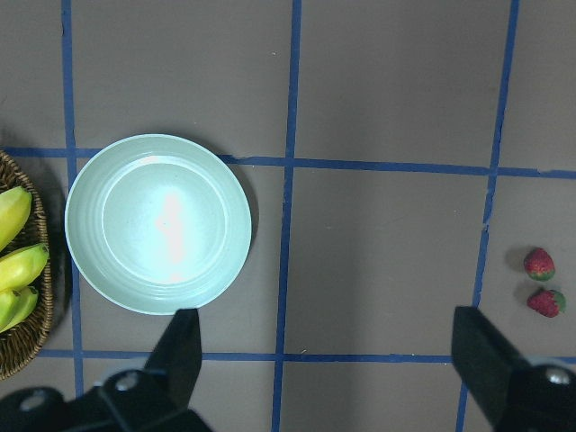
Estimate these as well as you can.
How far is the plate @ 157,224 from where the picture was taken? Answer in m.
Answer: The depth is 0.467 meters.
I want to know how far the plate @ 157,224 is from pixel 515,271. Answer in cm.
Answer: I'd say 42.7 centimeters.
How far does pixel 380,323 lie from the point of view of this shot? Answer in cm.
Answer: It's about 51.1 centimeters away.
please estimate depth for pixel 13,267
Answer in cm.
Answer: It's about 40.5 centimeters away.
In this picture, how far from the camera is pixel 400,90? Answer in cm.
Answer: 46.4 centimeters or so.
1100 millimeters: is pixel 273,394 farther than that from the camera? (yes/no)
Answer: no
